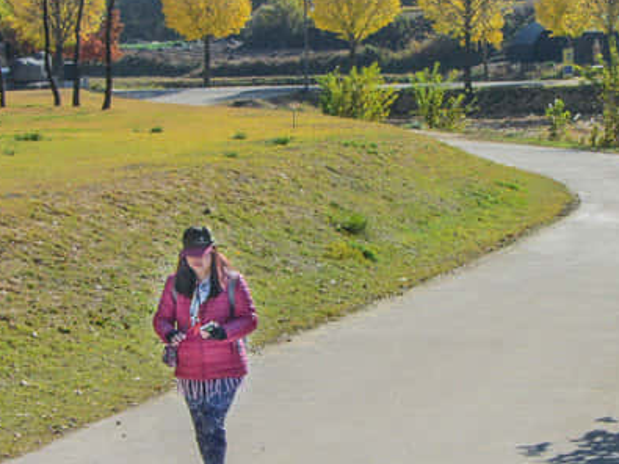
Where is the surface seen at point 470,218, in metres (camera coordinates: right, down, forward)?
(3.13, -0.26, 21.26)

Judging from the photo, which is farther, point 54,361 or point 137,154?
point 137,154

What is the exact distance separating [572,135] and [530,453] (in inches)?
1716

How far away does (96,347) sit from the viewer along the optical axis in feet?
37.6

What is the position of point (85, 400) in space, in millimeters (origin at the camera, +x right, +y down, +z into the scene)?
(-1972, 1485, 9826)

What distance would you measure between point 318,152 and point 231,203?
5.44 m

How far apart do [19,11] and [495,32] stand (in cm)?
3197

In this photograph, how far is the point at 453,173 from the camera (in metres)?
24.9

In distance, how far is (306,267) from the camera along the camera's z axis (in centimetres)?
1573

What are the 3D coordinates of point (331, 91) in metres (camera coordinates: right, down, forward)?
(0.91, -5.77, 45.47)

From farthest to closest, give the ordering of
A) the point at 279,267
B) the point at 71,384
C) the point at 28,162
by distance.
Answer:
1. the point at 28,162
2. the point at 279,267
3. the point at 71,384

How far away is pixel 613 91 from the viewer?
39509 millimetres

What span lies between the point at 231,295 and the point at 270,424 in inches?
98.6

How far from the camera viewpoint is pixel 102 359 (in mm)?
11123

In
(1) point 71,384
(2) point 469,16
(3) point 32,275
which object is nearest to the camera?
(1) point 71,384

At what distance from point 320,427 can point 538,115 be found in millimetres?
54281

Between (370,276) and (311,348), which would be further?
(370,276)

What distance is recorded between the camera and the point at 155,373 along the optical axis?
10820 millimetres

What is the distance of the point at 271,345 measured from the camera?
11908 mm

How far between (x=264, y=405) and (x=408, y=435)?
1510 millimetres

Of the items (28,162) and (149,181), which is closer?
(149,181)

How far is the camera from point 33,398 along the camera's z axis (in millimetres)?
9841

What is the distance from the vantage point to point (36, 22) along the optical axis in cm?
7368
